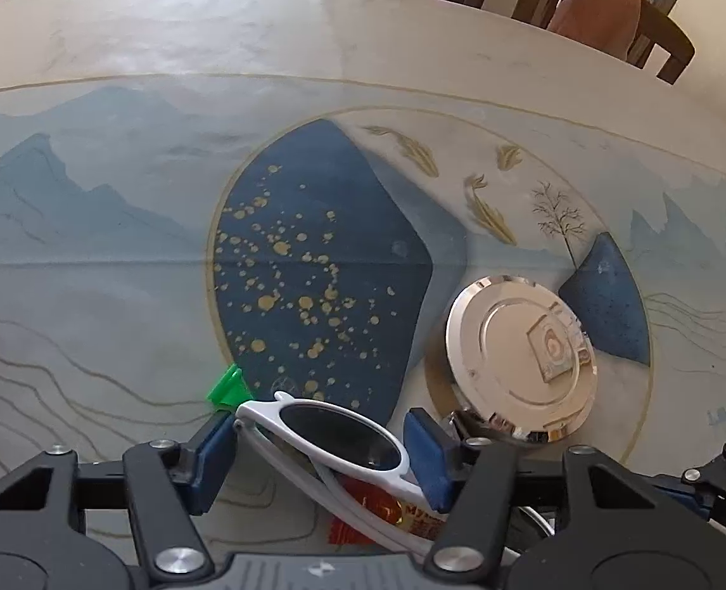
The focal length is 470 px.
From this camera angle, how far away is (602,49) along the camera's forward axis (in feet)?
2.631

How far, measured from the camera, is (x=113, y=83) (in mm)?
243

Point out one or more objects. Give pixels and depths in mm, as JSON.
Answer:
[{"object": "green clip", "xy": [229, 389], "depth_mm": 167}, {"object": "painted table", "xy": [104, 328], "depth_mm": 169}, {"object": "red packet", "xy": [370, 513], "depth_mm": 133}]

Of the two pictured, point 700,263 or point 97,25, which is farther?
point 700,263

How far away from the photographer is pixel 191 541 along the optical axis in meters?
0.062

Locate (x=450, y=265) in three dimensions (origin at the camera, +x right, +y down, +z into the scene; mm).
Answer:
(43, -14, 228)

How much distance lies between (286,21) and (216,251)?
0.746 ft

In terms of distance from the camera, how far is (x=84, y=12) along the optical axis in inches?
11.16

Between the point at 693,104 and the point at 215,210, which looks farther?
the point at 693,104

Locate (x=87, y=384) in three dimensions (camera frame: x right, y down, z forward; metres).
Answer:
(-0.103, 0.034, 0.155)

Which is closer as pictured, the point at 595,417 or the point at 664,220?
the point at 595,417

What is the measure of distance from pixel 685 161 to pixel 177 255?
0.470 m

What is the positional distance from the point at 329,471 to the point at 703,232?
37.1 cm

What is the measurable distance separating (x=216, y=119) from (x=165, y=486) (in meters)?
0.217

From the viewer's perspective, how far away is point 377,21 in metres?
0.350

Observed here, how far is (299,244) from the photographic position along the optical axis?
213 mm

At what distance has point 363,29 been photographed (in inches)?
13.26

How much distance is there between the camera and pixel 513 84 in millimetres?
349
